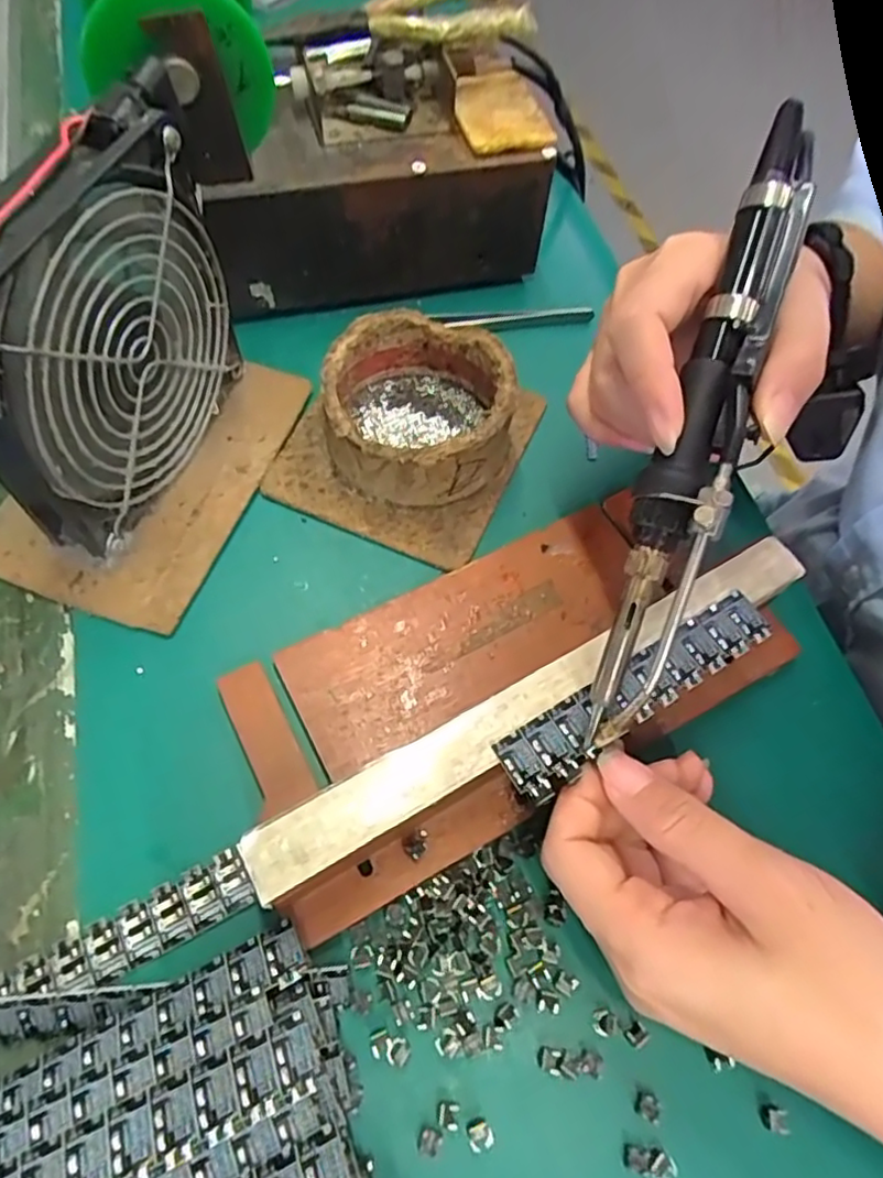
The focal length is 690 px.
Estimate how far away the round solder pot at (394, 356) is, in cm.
30.7
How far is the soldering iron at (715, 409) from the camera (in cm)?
21.4
